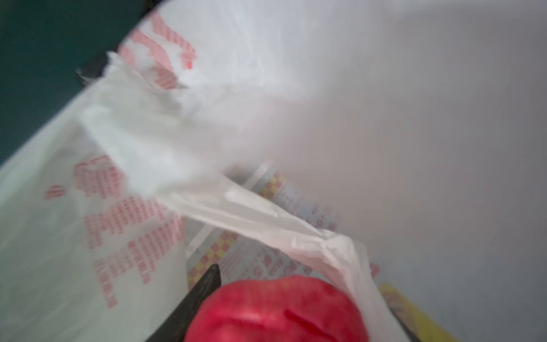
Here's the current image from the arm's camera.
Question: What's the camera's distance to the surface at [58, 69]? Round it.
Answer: 0.24 meters

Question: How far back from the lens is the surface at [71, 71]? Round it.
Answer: 0.24 meters

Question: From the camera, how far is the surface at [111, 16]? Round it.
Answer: 0.26 meters

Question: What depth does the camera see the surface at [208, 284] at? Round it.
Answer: 0.09 meters

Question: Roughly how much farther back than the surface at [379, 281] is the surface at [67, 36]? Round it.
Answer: 0.08 meters

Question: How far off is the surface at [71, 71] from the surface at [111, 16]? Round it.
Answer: 0.09 meters

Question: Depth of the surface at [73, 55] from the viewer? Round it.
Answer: 0.24 meters

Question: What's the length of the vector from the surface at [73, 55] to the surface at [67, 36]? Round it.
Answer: 0.03 meters

